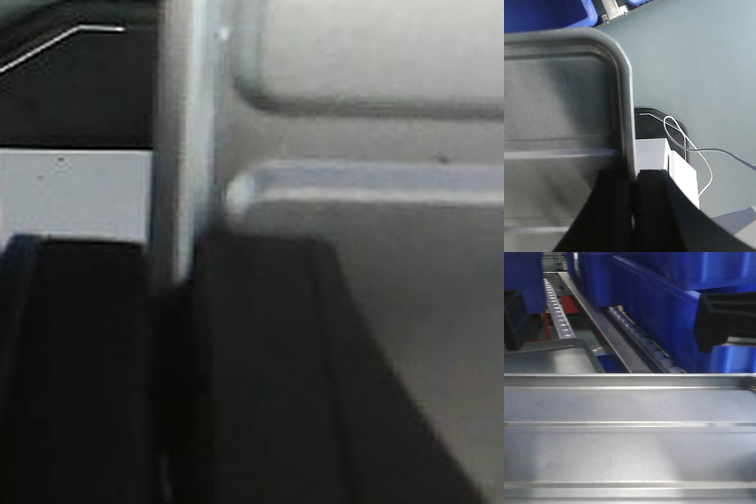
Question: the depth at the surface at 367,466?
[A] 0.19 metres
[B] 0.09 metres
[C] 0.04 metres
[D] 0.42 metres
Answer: B

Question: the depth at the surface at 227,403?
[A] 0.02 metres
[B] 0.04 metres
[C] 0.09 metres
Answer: C

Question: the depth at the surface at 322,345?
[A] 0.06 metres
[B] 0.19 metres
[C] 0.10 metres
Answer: C

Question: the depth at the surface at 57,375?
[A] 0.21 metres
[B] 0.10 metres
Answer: B

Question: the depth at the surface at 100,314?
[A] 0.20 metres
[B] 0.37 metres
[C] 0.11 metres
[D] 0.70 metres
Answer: C

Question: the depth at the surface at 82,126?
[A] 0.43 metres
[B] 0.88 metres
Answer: B

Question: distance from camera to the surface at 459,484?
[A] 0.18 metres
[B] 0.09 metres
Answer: B

